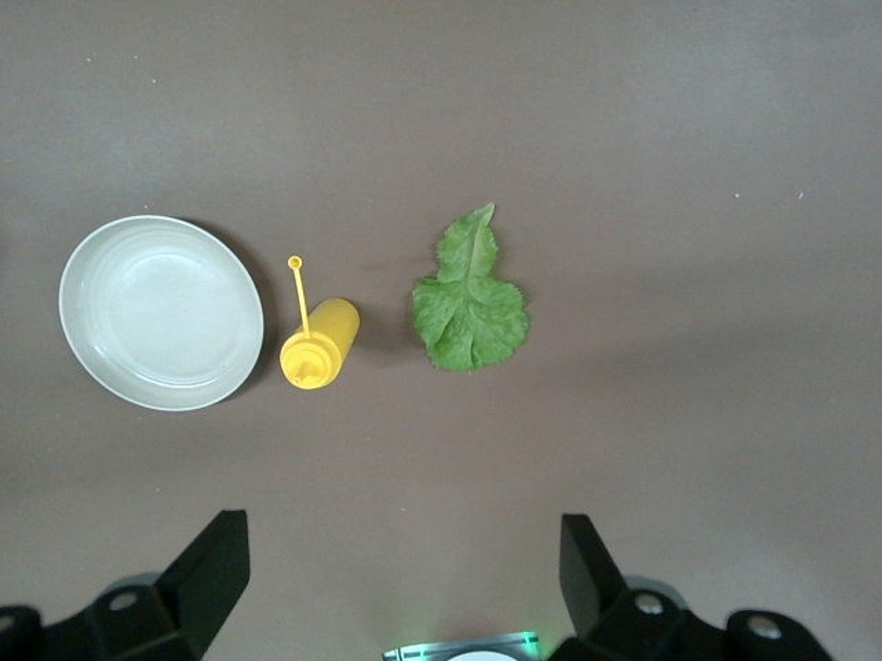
To get to the lettuce leaf in this view, which way must the yellow bottle slide, left or right? -> Right
Which way in the image should the gripper move, vertically, to back off from the lettuce leaf? Reply with up or down. -> Down
To decrease the distance from the yellow bottle, which vertical direction in the image should the gripper take? -> Up
